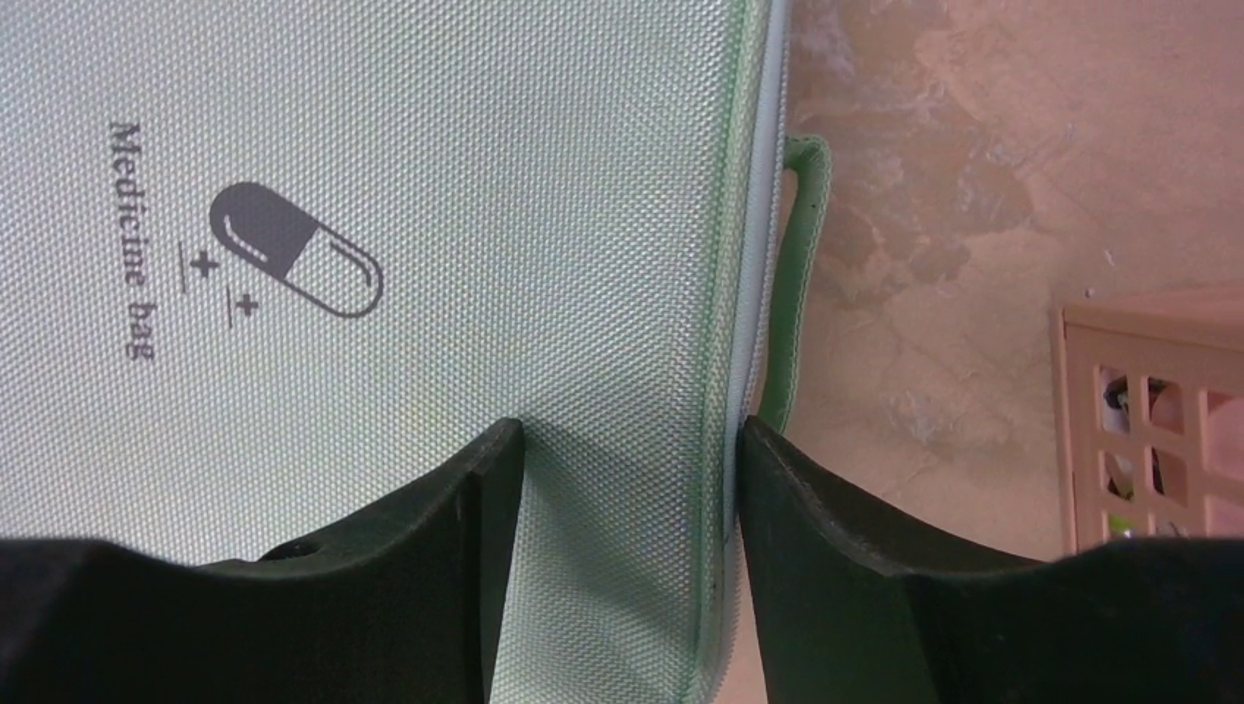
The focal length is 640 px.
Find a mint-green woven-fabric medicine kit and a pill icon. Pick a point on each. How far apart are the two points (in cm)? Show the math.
Mint-green woven-fabric medicine kit: pixel (511, 153), depth ≈ 13.0 cm
Pill icon: pixel (266, 228), depth ≈ 13.9 cm
Gap in the image plane ≈ 5.7 cm
Depth gap = 13.9 - 13.0 = 0.9 cm
Straight-line distance = √(gap in the image plane² + depth gap²) = √(5.7² + 0.9²) = 5.8 cm
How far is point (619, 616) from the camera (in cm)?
14.4
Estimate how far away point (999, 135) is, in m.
0.210
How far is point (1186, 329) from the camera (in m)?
0.160
